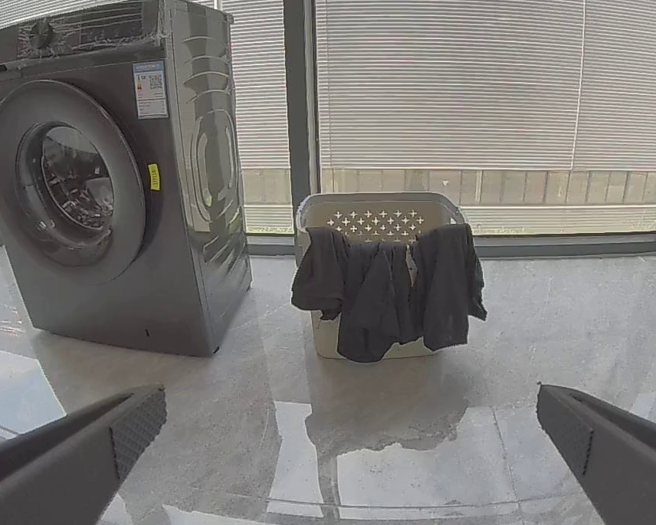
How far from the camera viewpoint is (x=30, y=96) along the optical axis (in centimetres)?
69.3

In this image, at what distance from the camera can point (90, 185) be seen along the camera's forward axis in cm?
86.2

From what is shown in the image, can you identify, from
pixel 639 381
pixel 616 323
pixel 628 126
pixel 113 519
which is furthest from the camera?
pixel 628 126

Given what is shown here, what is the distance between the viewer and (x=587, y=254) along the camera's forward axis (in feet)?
4.402

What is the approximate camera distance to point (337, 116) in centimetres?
126.1

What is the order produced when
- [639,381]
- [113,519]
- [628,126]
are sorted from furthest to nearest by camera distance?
[628,126], [639,381], [113,519]

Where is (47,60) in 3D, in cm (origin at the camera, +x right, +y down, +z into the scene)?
(-58.3, -38.7, 65.0)

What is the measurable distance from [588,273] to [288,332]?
1018 millimetres

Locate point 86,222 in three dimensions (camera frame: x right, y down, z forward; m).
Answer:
(-0.603, -0.081, 0.909)

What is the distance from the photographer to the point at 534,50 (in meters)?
1.089

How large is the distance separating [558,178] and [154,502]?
149.0 centimetres

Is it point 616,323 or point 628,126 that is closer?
point 616,323

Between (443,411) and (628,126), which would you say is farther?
(628,126)

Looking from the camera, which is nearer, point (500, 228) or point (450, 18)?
point (450, 18)

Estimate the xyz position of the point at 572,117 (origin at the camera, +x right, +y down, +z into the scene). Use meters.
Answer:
(0.850, -0.476, 1.180)

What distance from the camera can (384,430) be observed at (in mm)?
784

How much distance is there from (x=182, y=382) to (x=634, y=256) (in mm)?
1582

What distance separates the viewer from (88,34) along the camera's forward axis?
0.621m

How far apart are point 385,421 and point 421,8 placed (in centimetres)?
115.7

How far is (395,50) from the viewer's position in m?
1.140

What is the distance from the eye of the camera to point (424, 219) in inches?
40.45

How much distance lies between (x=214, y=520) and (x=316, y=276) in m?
0.477

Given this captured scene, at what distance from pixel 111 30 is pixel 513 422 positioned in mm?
1104
